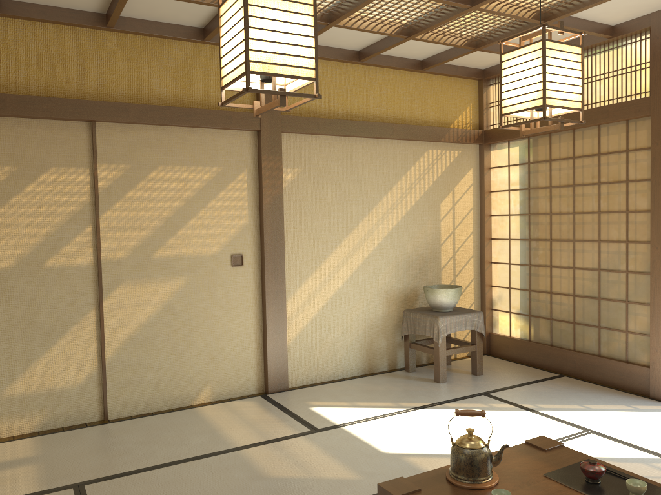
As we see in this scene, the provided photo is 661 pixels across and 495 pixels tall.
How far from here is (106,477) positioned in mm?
3300

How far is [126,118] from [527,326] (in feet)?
13.6

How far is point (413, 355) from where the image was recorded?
543 cm

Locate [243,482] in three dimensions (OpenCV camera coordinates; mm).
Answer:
(-486, 1316, 3202)

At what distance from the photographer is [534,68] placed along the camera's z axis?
7.06ft

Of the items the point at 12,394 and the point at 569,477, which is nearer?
the point at 569,477

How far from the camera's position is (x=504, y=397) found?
4608 millimetres

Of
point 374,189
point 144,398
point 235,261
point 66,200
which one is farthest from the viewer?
point 374,189

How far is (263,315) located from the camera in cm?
488

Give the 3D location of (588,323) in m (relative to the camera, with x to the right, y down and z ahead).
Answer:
(2.29, 0.67, 5.08)

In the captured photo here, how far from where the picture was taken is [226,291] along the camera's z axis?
15.5ft

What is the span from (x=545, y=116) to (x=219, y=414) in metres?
3.28

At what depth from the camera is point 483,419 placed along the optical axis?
13.5 feet

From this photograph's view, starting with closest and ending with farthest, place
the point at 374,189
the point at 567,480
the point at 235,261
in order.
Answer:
the point at 567,480
the point at 235,261
the point at 374,189

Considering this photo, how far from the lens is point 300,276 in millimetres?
5056

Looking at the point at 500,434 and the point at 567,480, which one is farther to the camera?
the point at 500,434

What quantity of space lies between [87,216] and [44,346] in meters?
0.98

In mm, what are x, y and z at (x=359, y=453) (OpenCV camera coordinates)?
(179, 1284, 3564)

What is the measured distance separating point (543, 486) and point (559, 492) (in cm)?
7

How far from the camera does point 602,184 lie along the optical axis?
4904 millimetres

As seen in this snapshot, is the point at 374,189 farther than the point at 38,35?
Yes

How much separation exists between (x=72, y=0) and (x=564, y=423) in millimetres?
4468

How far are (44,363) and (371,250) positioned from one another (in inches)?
114
